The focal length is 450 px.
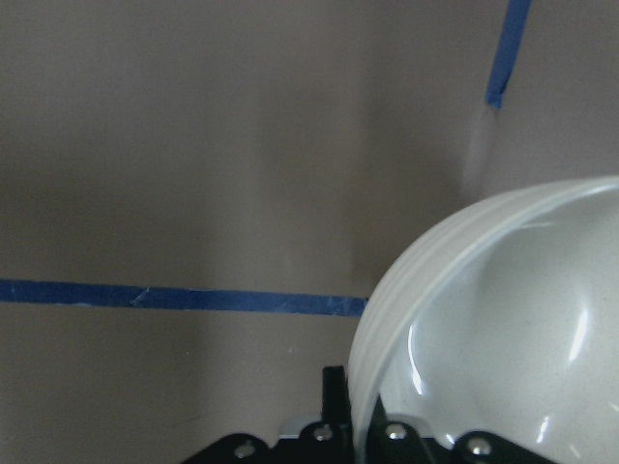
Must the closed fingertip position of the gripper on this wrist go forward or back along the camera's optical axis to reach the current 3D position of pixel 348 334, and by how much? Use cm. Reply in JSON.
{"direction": "forward", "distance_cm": 5.4}

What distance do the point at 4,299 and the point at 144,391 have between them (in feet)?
0.231

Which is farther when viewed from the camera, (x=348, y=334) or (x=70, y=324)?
(x=348, y=334)

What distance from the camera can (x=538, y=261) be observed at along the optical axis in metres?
0.197

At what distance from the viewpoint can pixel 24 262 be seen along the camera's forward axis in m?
0.177

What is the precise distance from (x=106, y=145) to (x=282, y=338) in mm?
111

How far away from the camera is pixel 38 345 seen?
18.8 cm

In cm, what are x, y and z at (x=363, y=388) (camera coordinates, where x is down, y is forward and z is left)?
(4.7, 13.7, -1.6)

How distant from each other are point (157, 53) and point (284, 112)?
51 mm

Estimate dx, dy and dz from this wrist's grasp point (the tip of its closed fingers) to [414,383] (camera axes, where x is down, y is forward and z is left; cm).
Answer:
(1.2, 4.9, -3.5)

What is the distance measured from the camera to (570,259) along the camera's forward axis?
0.624ft

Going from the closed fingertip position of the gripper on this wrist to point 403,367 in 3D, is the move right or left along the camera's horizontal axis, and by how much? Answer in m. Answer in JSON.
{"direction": "right", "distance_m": 0.030}

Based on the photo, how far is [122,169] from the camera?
17.2 cm

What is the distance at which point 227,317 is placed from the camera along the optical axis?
200mm

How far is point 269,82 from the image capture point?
172 mm

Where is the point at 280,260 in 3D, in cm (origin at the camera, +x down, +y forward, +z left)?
(1.2, 19.6, 1.4)

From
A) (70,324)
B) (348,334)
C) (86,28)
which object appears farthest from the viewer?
(348,334)

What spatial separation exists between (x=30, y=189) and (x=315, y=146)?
0.361ft

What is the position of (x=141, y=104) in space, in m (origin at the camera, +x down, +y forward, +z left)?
(-0.048, 0.166, 0.063)

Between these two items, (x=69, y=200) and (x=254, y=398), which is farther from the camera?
(x=254, y=398)

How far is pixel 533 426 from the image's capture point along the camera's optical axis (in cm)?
20.0

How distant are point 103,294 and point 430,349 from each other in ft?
0.484

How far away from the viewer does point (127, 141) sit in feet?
0.556

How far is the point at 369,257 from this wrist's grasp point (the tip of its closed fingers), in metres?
0.065

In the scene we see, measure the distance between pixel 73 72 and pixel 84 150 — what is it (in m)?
0.028

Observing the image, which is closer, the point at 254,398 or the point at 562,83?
the point at 562,83

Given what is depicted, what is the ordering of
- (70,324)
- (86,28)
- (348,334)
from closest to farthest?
(86,28) < (70,324) < (348,334)
